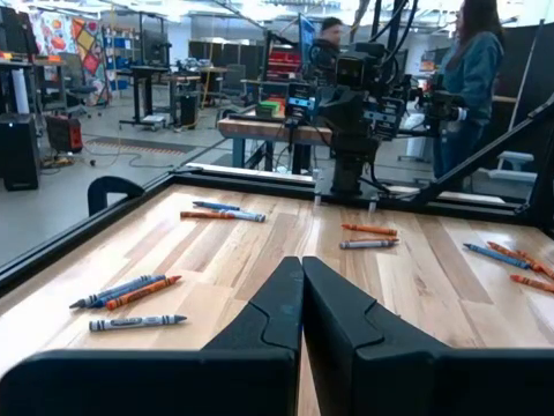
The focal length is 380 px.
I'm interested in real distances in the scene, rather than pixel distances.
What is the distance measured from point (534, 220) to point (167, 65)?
499.6 cm

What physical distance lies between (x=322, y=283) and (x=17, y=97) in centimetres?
507.0

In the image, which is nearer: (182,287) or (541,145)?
(182,287)

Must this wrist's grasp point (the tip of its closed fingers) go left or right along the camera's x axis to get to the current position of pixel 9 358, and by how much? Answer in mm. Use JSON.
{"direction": "left", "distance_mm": 237}

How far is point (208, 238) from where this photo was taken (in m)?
0.566

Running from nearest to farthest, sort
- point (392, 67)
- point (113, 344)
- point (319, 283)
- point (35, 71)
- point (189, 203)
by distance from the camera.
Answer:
point (319, 283) < point (113, 344) < point (392, 67) < point (189, 203) < point (35, 71)

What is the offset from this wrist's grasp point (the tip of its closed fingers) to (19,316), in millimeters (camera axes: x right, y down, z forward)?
(-266, 88, 255)

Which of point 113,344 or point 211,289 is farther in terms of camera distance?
point 211,289

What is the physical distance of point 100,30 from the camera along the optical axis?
4.620 meters

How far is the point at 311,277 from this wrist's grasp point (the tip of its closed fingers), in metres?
0.021

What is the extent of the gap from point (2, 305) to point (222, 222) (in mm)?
326

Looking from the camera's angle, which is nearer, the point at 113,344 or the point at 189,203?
the point at 113,344

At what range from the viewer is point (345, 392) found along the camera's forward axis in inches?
2.60

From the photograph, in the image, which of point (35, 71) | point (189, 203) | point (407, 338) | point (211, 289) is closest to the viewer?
point (407, 338)

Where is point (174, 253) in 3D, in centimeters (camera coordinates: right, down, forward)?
(-14.2, 6.3, 51.4)

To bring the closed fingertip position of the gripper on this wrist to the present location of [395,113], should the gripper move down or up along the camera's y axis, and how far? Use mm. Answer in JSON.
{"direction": "up", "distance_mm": 157}

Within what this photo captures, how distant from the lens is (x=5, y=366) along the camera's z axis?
0.303 m

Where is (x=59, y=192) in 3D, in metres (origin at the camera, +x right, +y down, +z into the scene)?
(-1.961, -0.140, 3.308)

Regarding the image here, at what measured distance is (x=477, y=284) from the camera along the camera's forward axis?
1.619 feet

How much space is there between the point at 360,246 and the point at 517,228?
0.349 meters

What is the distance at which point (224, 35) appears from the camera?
483.0 centimetres

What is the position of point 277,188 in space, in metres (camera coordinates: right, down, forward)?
(0.001, -0.040, 0.786)

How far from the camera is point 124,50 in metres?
4.837

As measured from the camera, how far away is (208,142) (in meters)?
4.879

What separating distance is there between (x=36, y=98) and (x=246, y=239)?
490.9 centimetres

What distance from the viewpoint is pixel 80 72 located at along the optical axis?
4670mm

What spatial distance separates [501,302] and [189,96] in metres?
5.336
